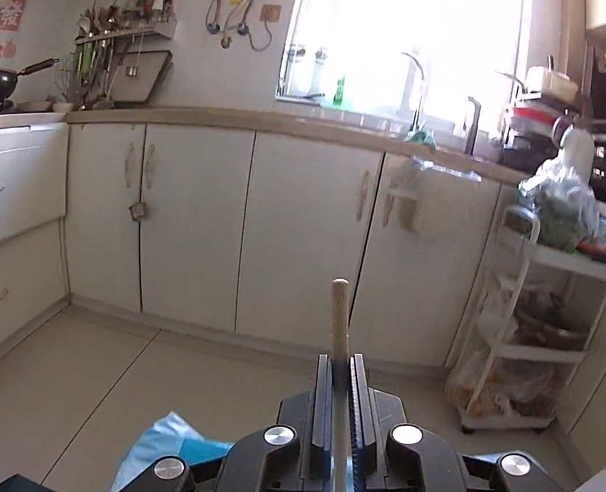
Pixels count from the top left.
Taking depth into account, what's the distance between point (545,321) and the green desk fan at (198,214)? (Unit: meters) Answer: Can't see any green desk fan.
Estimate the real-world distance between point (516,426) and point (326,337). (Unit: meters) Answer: 0.721m.
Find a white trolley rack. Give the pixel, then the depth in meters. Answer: (537,317), 0.858m
